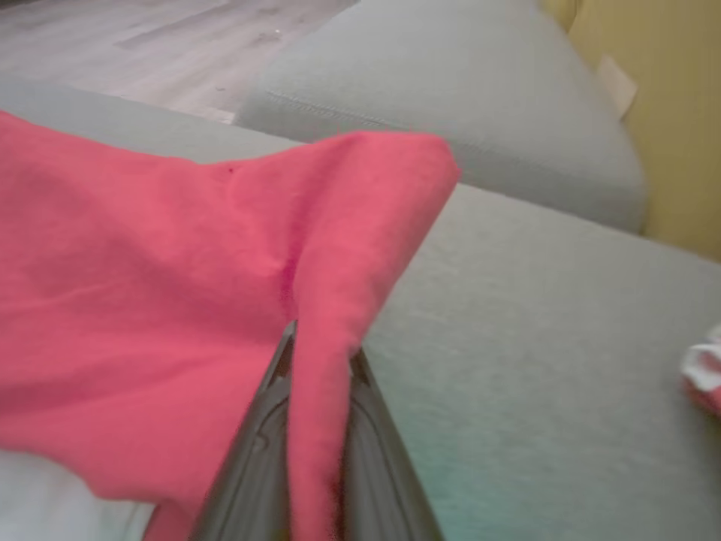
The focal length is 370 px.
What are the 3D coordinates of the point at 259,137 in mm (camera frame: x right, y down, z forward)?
(-87, -115, 320)

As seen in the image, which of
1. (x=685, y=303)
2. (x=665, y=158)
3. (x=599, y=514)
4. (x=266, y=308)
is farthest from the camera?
(x=665, y=158)

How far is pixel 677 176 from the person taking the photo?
0.506 metres

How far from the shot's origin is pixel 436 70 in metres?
0.553

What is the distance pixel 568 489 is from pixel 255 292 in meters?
0.139

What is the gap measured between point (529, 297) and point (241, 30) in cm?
207.8

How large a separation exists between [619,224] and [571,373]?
394 millimetres

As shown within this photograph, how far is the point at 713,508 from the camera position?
0.151 m

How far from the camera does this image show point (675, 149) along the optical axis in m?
0.530

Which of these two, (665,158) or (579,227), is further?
(665,158)

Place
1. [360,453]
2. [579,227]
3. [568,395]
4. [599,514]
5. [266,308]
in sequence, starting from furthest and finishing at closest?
[579,227] → [568,395] → [599,514] → [266,308] → [360,453]

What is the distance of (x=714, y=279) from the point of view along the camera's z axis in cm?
29.5

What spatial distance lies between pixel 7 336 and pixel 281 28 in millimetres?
2220

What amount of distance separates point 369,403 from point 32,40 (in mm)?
2051

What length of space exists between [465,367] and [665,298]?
169 millimetres

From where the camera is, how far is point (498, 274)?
227 millimetres

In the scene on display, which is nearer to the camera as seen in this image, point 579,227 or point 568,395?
point 568,395

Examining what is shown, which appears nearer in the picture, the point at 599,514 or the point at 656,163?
the point at 599,514

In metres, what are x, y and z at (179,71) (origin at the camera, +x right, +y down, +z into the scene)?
(-0.664, -0.731, 1.330)

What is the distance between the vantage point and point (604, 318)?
220 mm

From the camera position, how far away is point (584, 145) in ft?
1.638

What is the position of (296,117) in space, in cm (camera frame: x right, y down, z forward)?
(-8.4, -19.7, 48.7)

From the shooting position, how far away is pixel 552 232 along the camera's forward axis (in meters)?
0.289
